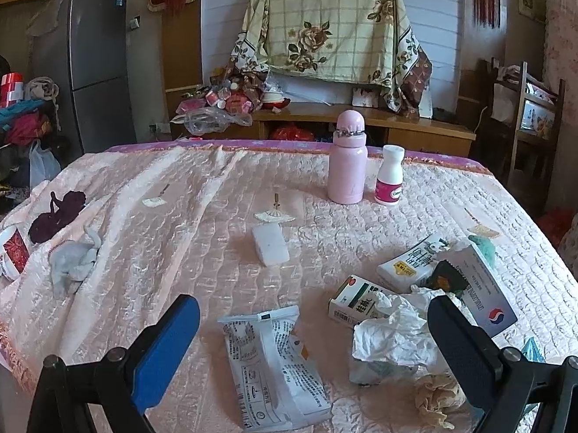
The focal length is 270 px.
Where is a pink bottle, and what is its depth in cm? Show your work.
Position in the image: (345, 181)
Endpoints: (329, 155), (367, 158)
Size in pixels = √((367 − 329)² + (158 − 155)²) = 38 px
Real size ≈ 6.7 cm
Distance from the camera = focal length × real size / size in pixels = 270 × 6.7 / 38 = 47.6 cm
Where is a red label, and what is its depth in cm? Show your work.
Position in the image: (388, 193)
Endpoints: (375, 190), (401, 194)
Size in pixels = √((401 − 375)² + (194 − 190)²) = 26 px
Real size ≈ 5.0 cm
Distance from the camera = focal length × real size / size in pixels = 270 × 5.0 / 26 = 51.9 cm
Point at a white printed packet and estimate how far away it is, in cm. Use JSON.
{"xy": [281, 394], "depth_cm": 18.5}
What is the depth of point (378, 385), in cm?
21.6
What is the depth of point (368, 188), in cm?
55.6
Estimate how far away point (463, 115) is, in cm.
153.2
